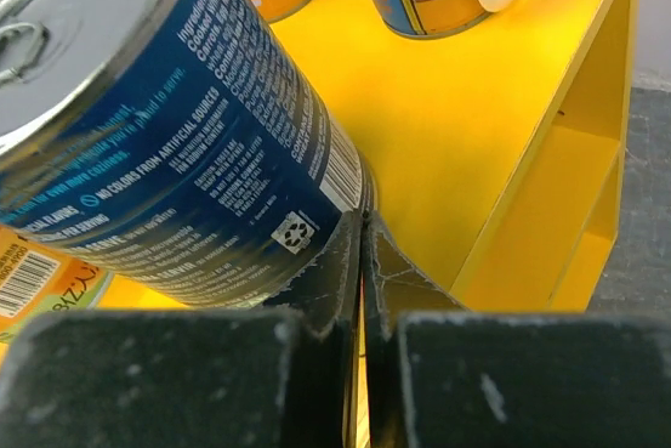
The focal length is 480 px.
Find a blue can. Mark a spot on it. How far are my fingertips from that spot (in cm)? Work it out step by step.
Where the fingertips would meet: pixel (361, 226), depth: about 14.9 cm
Blue can: pixel (149, 123), depth: about 9.1 cm
Forward = object depth - fingertip depth = 9.1 - 14.9 = -5.8 cm
Right of the fingertips: about -4.0 cm
Down from the fingertips: about -2.6 cm
Straight-line distance = sqrt(forward^2 + right^2 + down^2) = sqrt((-5.8)^2 + (-4.0)^2 + (-2.6)^2) = 7.5 cm
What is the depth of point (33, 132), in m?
0.082
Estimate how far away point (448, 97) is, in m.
0.193
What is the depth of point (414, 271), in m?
0.096
